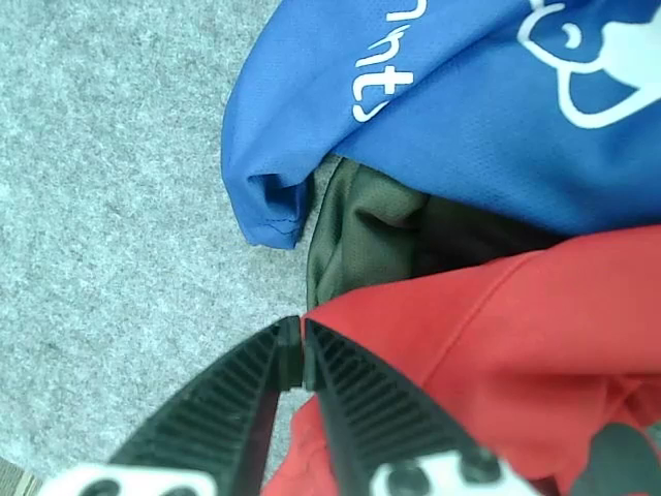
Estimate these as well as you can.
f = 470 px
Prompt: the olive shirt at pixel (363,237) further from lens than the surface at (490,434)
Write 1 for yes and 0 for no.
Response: 1

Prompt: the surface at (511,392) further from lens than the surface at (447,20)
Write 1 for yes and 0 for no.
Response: 0

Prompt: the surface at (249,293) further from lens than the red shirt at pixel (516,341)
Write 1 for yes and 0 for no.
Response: 1

